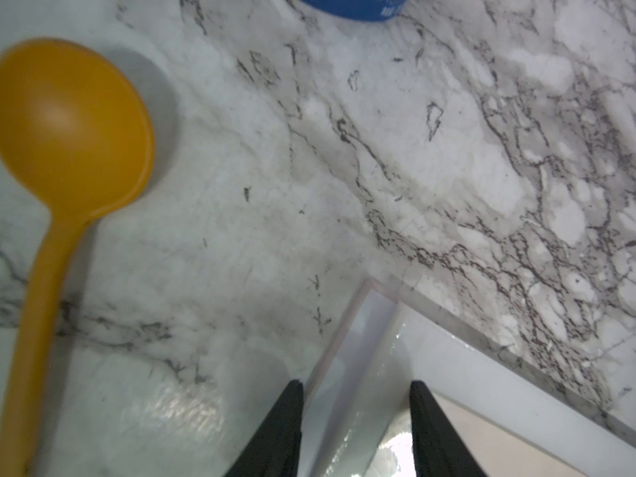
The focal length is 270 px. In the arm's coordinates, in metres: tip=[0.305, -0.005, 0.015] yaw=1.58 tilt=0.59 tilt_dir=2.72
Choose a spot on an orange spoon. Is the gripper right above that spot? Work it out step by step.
Orange spoon: pixel (66, 136)
Going straight down, the gripper lands at: (352, 391)
Error right in the picture ≈ -0.082 m
Error up in the picture ≈ 0.076 m
Picture right, in the arm's axes = (cos(yaw), sin(yaw)) = (cos(1.58), sin(1.58)) = (-0.009, 1.000)
Picture up, in the arm's axes = (-sin(yaw), cos(yaw)) = (-1.000, -0.009)
Move = error right × picture right + error up × picture up = -0.082 × (-0.009, 1.000) + 0.076 × (-1.000, -0.009) = (-0.075, -0.083) m
Target = tip + move = (0.305, -0.005) + (-0.075, -0.083) = (0.230, -0.088) m
Distance to move = √((-0.075)² + (-0.083)²) = 0.112 m
Lined up (within 0.02 m)? 0.112 ≥ 0.02, so no
